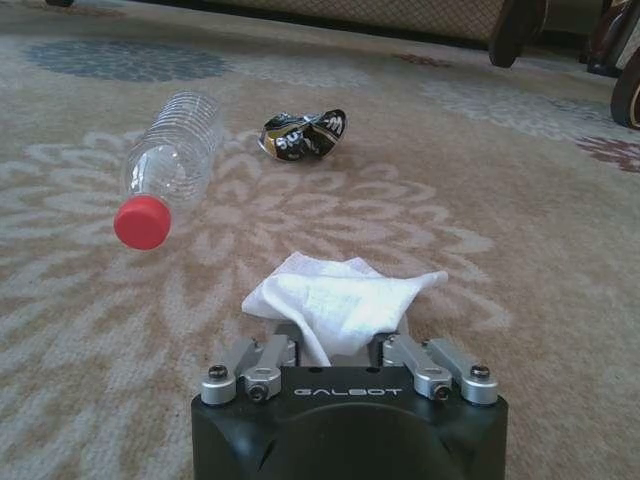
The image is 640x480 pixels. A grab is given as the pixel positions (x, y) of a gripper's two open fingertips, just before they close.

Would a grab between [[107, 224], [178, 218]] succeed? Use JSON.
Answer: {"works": false, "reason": "slips"}

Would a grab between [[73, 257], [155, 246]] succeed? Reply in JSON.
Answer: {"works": false, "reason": "finger_hits_object"}

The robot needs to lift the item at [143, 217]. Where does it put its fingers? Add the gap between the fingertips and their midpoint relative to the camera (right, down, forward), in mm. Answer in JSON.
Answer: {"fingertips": [[103, 239], [193, 245]], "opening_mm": 57, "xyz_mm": [-109, 0, 257]}

